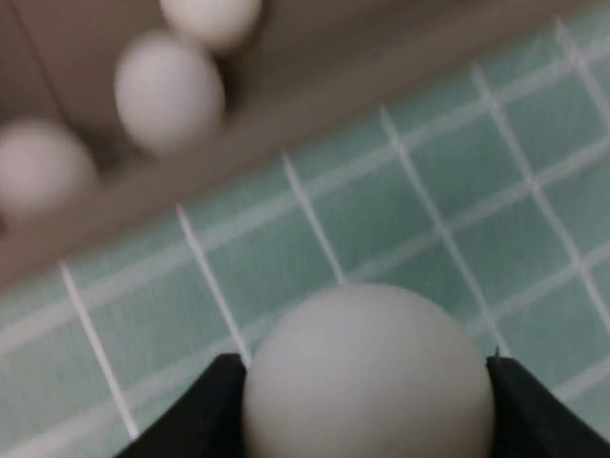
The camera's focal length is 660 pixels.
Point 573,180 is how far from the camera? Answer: 10.7 inches
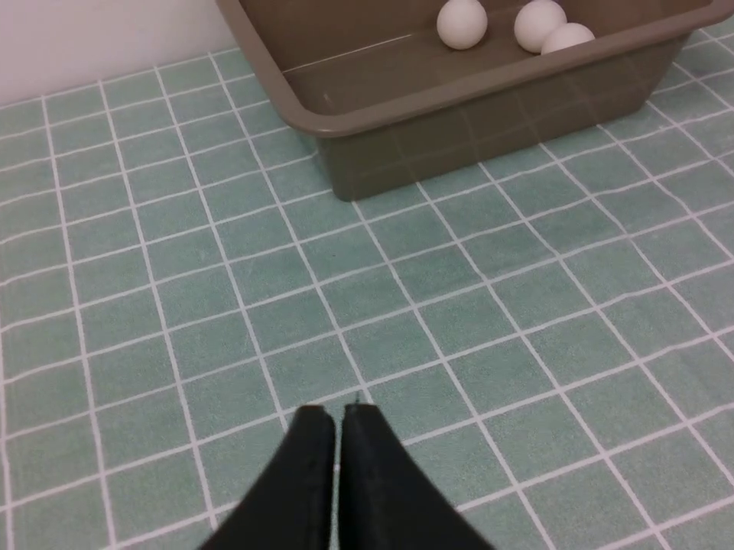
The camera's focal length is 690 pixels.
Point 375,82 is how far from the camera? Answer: 21.4 inches
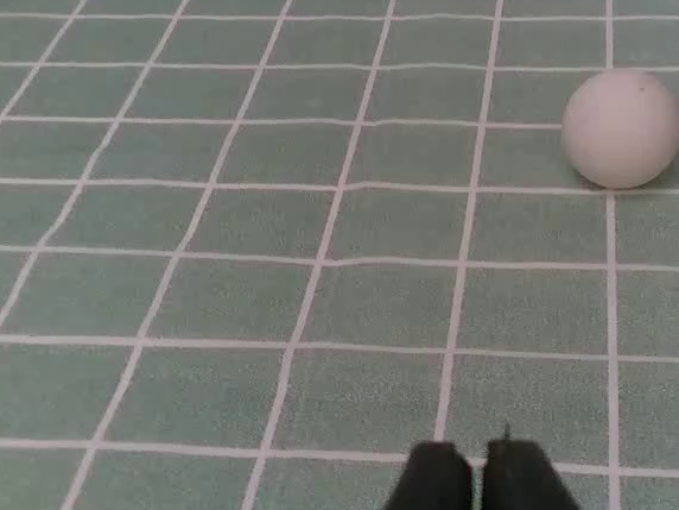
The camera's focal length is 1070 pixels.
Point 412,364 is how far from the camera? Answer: 12.0 inches
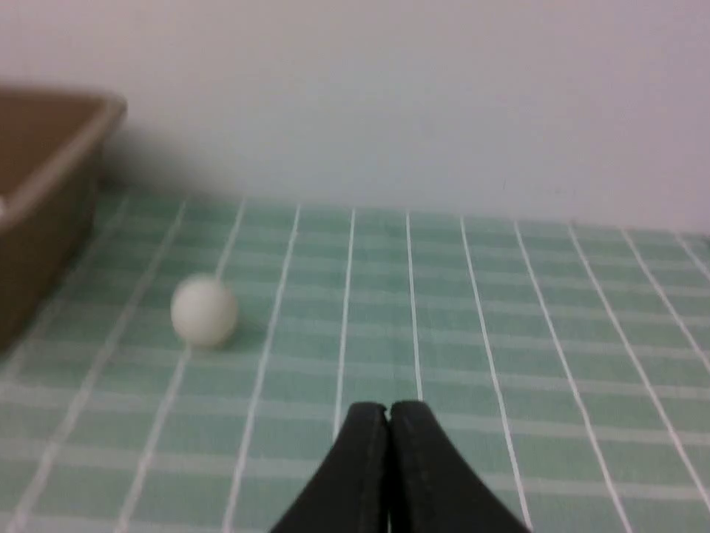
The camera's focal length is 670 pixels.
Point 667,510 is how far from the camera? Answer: 14.3 inches
